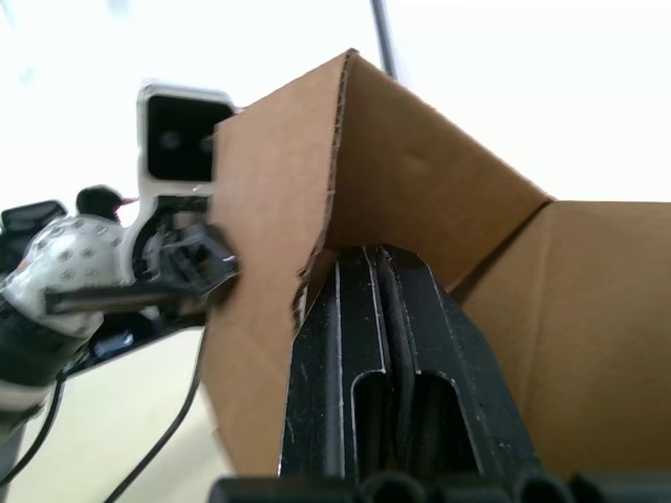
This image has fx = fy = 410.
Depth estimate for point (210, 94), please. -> 19.4 centimeters
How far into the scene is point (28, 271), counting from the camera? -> 23.2 centimeters
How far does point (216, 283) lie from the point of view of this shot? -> 12.0 centimeters
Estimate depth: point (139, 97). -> 18.3 centimeters
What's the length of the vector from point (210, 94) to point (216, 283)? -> 11.4 centimeters
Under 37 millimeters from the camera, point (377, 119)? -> no
